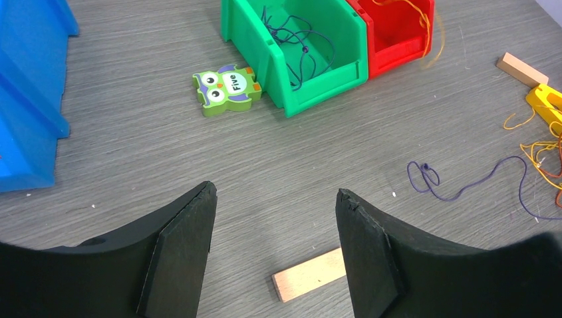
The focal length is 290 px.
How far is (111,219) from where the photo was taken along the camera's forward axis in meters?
0.260

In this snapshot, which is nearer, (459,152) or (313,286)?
(313,286)

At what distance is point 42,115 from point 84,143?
1.86 inches

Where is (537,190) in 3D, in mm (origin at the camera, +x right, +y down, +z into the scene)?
(329, 41, 364)

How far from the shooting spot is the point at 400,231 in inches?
3.41

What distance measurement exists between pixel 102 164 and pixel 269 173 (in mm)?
165

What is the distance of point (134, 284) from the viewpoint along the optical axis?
66 mm

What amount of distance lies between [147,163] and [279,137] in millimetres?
142

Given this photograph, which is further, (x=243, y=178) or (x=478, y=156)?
(x=478, y=156)

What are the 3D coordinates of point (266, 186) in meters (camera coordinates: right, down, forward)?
(-0.015, 0.029, 0.300)

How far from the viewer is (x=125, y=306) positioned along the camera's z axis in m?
0.064

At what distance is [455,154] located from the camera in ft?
1.193

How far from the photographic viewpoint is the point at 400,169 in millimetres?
339

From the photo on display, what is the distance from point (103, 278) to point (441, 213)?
1.141ft

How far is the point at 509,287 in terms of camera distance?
0.138 feet

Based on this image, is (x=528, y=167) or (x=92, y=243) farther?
(x=528, y=167)

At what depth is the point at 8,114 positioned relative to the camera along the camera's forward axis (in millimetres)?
204

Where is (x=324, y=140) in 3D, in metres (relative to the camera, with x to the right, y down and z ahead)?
(0.051, -0.021, 0.337)

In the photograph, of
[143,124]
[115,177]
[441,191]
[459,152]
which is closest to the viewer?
[115,177]

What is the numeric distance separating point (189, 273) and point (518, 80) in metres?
0.559

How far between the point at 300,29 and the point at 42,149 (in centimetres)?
32.8

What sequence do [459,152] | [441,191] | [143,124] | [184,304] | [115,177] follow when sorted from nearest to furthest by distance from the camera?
[184,304], [115,177], [143,124], [441,191], [459,152]

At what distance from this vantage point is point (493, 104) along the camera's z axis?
0.415 meters
